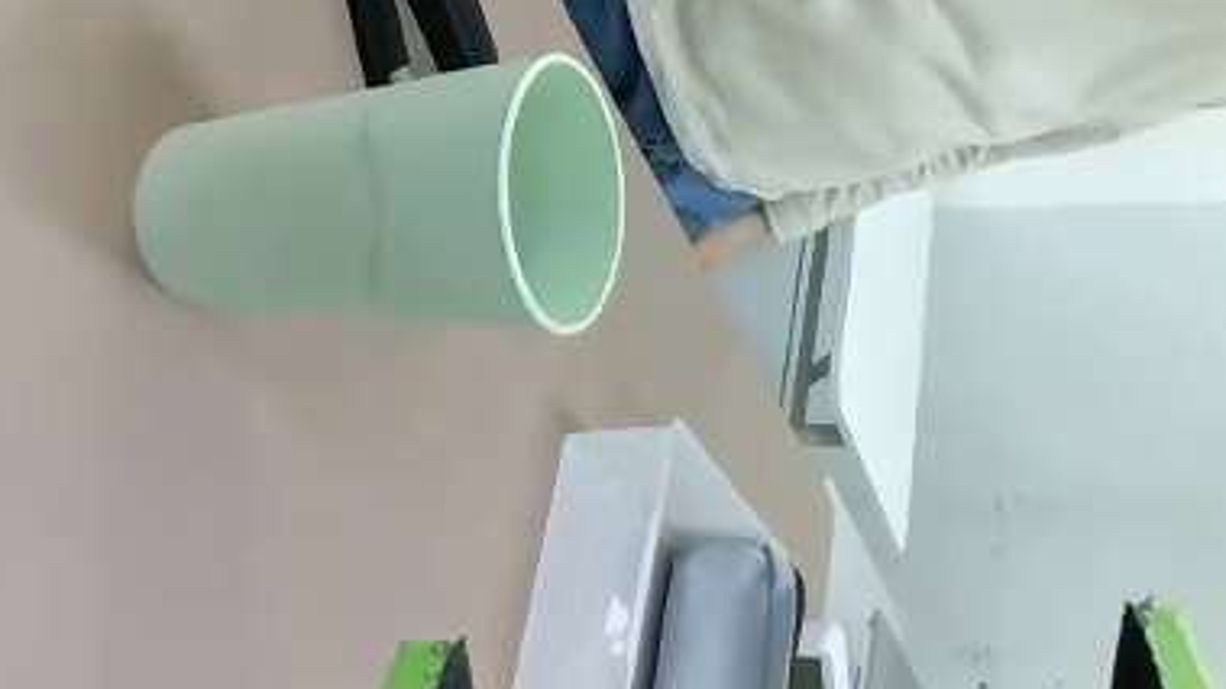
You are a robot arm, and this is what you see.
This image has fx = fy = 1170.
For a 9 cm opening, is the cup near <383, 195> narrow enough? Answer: yes
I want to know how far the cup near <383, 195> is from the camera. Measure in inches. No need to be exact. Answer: It's 13 in away.
